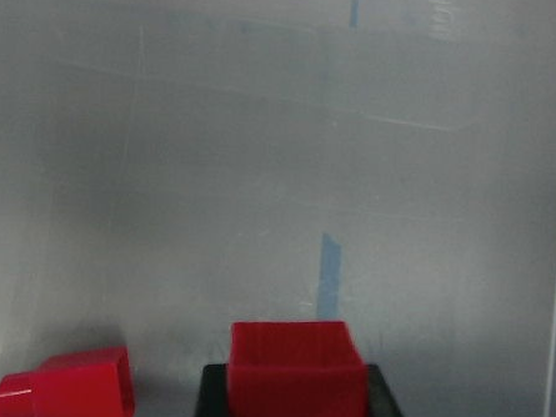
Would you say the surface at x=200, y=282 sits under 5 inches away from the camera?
no
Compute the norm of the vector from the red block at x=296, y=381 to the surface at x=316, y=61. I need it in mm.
197 millimeters
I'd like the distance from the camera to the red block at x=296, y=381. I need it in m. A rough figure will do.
0.14 meters
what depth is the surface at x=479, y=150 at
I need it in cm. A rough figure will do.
30 centimeters
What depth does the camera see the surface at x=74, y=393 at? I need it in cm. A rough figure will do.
25 centimeters
